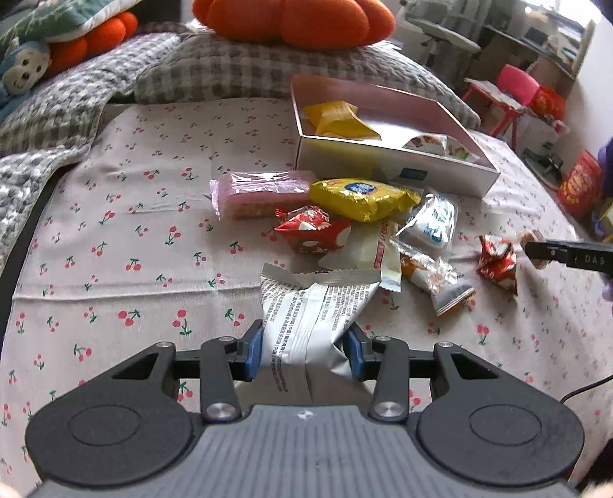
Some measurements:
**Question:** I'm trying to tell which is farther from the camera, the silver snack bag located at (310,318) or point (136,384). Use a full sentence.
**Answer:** Out of the silver snack bag located at (310,318) and point (136,384), the one further from the camera is the silver snack bag located at (310,318).

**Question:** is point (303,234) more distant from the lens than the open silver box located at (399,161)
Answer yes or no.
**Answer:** No

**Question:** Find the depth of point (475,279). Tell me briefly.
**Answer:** Point (475,279) appears at a camera distance of 232 millimetres.

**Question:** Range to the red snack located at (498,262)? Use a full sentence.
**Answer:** The red snack located at (498,262) has a depth from the camera of 221 millimetres.

